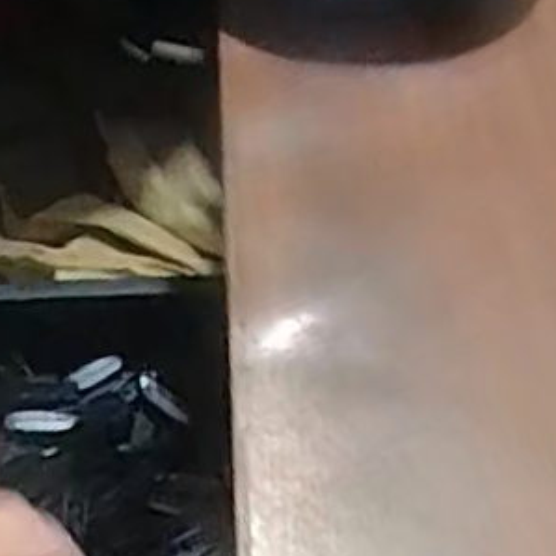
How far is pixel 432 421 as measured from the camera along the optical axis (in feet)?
1.459

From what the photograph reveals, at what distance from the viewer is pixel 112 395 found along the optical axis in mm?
869

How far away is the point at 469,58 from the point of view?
0.579 metres

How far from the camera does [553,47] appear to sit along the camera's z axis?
23.33 inches

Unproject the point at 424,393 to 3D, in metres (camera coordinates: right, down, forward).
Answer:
(0.059, 0.046, 0.452)

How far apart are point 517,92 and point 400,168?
0.093 metres

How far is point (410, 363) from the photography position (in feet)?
1.510

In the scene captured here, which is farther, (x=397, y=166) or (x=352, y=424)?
(x=397, y=166)

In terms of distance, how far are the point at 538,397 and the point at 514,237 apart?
0.086 meters

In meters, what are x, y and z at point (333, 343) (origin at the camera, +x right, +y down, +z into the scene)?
(0.023, 0.027, 0.463)

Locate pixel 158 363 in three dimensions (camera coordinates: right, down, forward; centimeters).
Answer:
(-9.1, 6.5, 86.6)

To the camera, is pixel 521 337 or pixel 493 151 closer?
pixel 521 337

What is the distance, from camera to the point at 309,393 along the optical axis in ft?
1.476

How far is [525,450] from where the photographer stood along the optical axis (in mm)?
441

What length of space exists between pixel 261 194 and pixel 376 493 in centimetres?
15.1

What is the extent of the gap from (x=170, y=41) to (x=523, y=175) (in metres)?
0.921

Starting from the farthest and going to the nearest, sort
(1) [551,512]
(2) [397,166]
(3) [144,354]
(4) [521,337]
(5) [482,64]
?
(3) [144,354], (5) [482,64], (2) [397,166], (4) [521,337], (1) [551,512]

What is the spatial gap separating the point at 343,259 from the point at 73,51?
946 mm

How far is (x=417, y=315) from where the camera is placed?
476 mm

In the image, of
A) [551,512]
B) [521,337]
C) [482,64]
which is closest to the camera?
[551,512]

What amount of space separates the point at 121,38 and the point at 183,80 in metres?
0.114

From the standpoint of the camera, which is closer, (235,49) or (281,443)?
(281,443)

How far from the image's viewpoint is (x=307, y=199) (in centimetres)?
50.6
